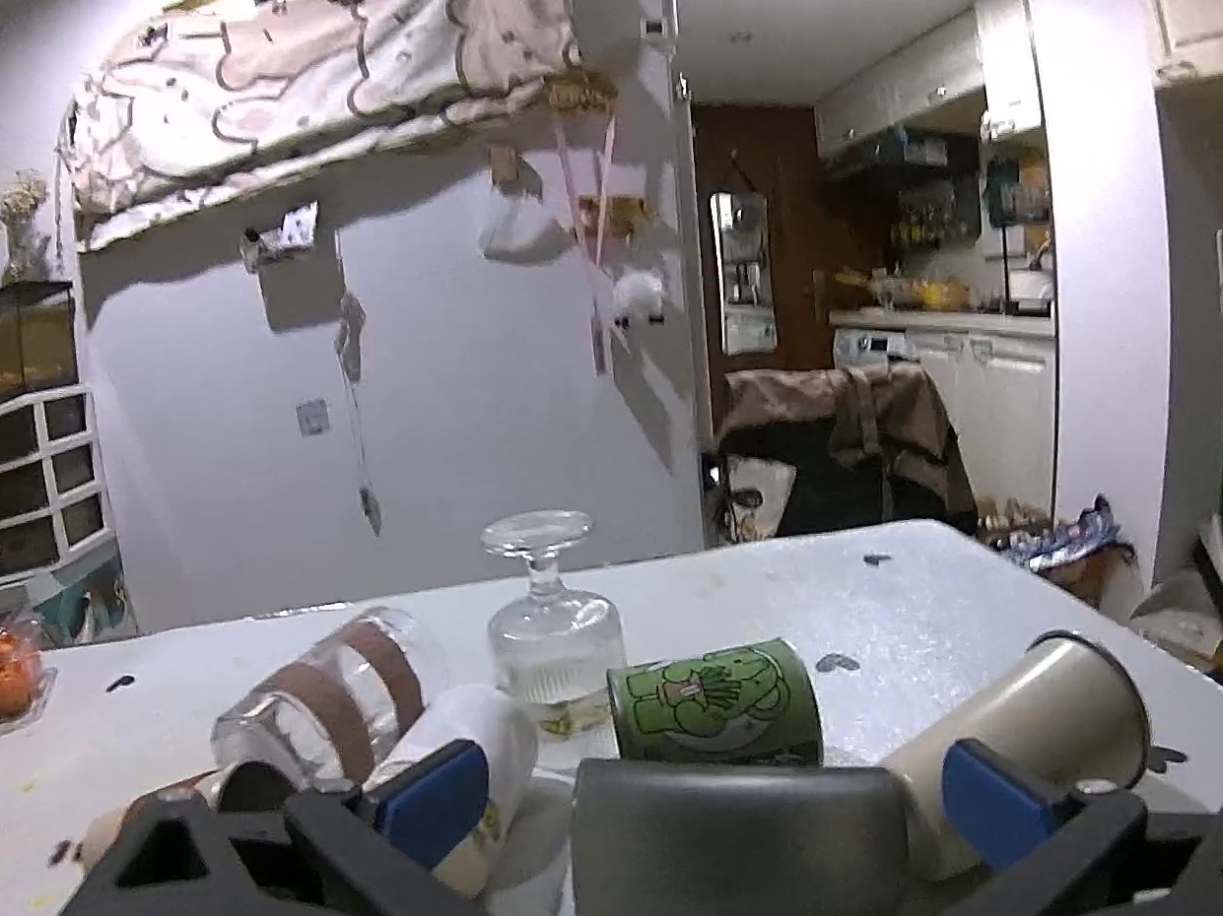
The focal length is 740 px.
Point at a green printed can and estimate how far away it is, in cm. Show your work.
Position in the image: (741, 705)
Endpoints: (617, 735), (814, 698)
Span in pixels = √((814 − 617)² + (735 − 698)²) = 200 px
Actual span ≈ 8.2 cm
Distance = focal length × actual span ÷ span in pixels = 740 × 8.2 ÷ 200 = 30.3 cm
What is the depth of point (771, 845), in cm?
23.3
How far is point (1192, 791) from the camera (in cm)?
29.0
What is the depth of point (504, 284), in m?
1.087
